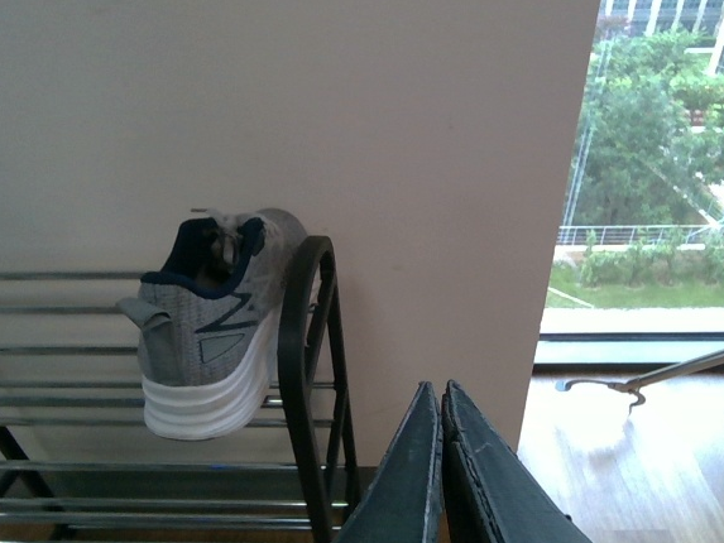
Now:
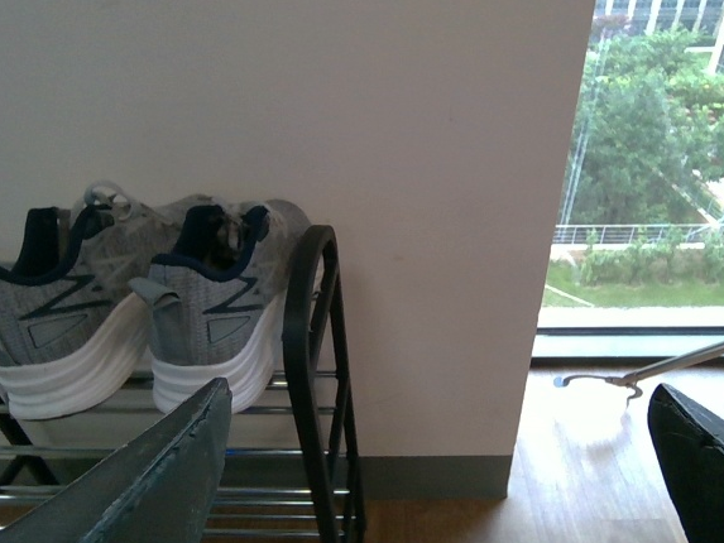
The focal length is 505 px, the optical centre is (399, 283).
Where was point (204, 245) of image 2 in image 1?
[196, 261]
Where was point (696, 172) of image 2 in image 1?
[699, 174]
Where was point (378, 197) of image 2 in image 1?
[376, 205]
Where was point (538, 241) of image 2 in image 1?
[542, 246]
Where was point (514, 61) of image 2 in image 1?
[515, 65]
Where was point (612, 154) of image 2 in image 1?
[612, 155]
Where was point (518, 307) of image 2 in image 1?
[521, 313]
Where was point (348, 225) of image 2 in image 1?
[346, 235]
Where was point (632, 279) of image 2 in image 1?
[632, 280]
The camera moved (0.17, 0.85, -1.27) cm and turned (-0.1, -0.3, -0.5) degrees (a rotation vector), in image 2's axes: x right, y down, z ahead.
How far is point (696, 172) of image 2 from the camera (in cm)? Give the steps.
In image 1: (699, 174)
Lens distortion: small
Without the rotation = (699, 174) rotated by (0.1, 0.3, 0.5) degrees = (704, 175)
Shift in x = 704 - 696 = 8 px, too small to triangulate
Estimated depth ≈ 91.3 cm
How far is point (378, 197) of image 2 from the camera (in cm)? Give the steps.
In image 1: (376, 205)
Lens distortion: small
Without the rotation = (376, 205) rotated by (0.1, 0.3, 0.5) degrees = (379, 204)
Shift in y = 204 - 197 = 7 px, too small to triangulate
Estimated depth ≈ 50.7 cm
